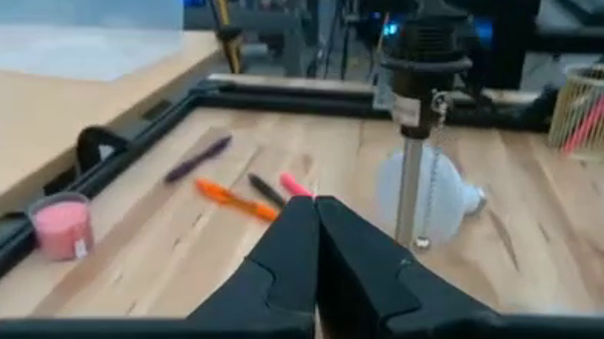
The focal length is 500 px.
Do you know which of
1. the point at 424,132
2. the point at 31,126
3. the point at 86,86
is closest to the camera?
the point at 424,132

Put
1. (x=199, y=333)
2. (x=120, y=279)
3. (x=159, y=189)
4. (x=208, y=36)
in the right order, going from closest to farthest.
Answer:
(x=199, y=333)
(x=120, y=279)
(x=159, y=189)
(x=208, y=36)

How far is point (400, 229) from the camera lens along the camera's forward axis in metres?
0.347

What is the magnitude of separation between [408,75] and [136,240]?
310 millimetres

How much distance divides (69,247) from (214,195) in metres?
0.154

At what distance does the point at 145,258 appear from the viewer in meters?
0.444

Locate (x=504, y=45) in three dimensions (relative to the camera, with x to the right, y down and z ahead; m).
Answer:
(0.383, -0.237, 0.946)

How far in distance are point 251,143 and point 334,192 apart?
0.162m

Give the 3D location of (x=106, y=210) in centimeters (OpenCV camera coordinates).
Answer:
(-20.3, 4.3, 51.0)

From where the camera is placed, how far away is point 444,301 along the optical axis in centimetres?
6.3

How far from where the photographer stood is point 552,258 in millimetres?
446

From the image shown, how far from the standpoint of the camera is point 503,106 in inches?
28.12

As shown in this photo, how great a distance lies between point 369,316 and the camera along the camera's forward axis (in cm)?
6.7

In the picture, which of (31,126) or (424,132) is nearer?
(424,132)

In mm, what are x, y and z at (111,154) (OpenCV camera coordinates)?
(-230, -19, 587)

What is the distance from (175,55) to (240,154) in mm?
464

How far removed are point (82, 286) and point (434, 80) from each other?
12.73 inches

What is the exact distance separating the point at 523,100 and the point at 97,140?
591mm

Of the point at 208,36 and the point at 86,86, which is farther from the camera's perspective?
the point at 208,36

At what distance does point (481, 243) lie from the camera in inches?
18.31

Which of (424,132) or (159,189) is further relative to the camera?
(159,189)

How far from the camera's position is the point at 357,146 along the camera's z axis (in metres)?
0.652

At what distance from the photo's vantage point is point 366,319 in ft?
0.224
